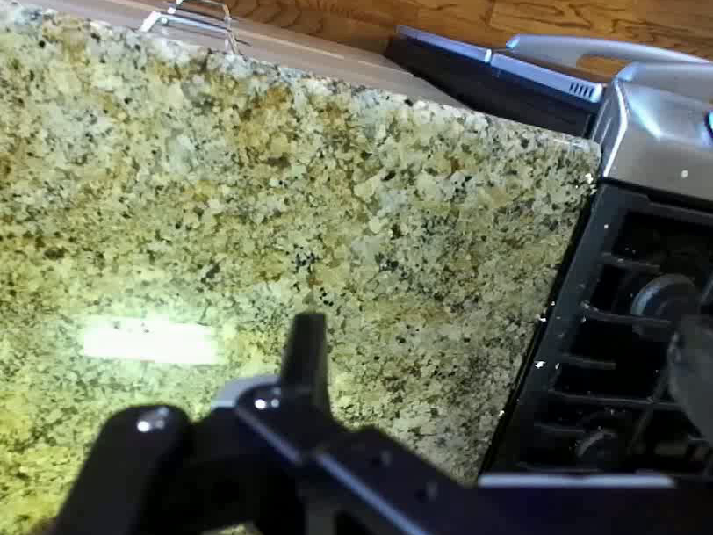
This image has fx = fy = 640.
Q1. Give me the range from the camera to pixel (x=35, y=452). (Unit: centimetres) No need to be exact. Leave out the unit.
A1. 64

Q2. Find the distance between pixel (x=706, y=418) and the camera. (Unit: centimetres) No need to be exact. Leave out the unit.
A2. 14

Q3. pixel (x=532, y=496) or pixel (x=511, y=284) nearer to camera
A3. pixel (x=532, y=496)

